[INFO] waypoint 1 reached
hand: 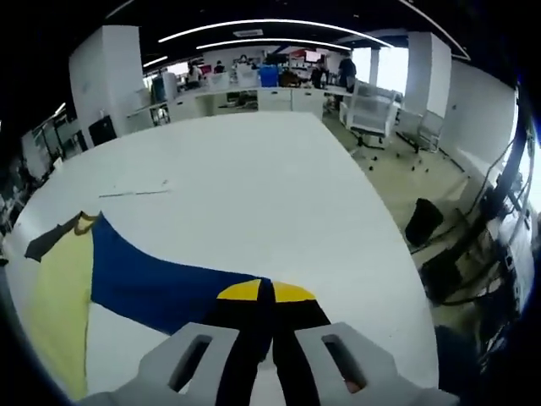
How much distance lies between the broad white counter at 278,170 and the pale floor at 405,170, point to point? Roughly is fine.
I get 233 centimetres.
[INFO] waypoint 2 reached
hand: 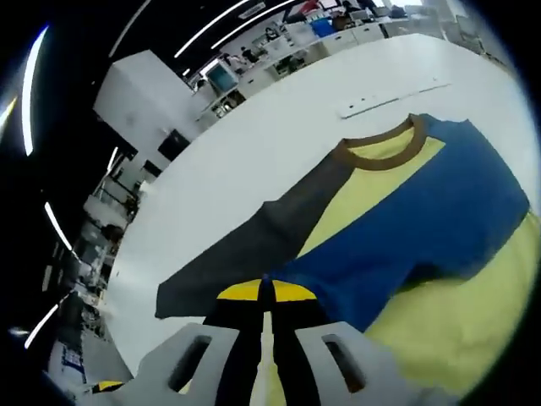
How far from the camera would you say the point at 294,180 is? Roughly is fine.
Maybe 26 centimetres.
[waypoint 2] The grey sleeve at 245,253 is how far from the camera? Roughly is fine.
Its depth is about 23 centimetres.
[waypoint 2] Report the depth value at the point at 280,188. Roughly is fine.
About 27 centimetres from the camera.
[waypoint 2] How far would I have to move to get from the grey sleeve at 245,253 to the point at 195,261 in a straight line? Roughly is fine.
Roughly 13 centimetres.
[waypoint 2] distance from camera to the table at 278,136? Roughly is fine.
The depth is 36 centimetres.
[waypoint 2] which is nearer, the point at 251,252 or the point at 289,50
The nearer one is the point at 251,252.
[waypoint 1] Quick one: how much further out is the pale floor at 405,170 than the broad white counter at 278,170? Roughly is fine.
Just about 141 centimetres.
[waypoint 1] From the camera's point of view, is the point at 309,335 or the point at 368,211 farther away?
My answer is the point at 368,211.
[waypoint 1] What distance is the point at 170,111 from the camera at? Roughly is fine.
About 187 centimetres.
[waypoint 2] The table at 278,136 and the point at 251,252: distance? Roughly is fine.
About 25 centimetres apart.
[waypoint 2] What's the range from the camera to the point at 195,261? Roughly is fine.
29 centimetres, roughly.
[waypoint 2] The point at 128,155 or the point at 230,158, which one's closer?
The point at 230,158 is in front.
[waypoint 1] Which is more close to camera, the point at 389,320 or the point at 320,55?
The closer one is the point at 389,320.
